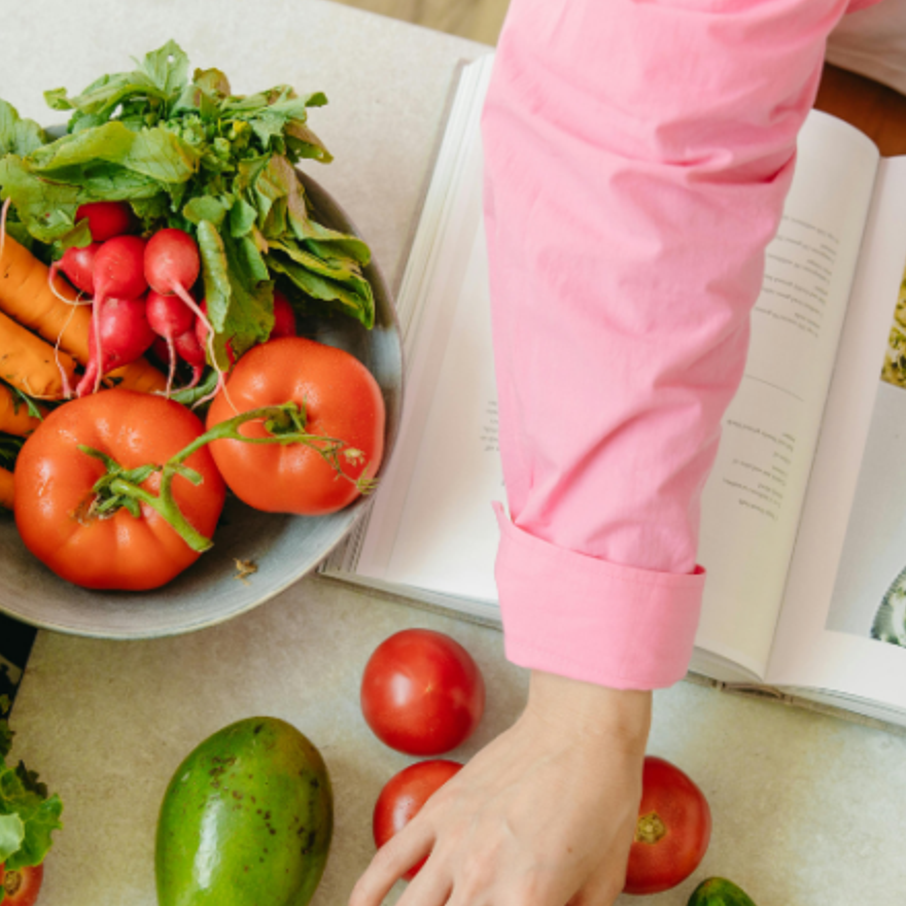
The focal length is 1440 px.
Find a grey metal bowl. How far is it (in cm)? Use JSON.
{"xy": [233, 534], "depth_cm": 65.0}
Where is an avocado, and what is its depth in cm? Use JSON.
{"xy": [239, 853], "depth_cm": 60.1}
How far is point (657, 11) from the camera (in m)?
0.551
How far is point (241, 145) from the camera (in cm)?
59.5
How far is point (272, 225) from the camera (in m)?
0.601
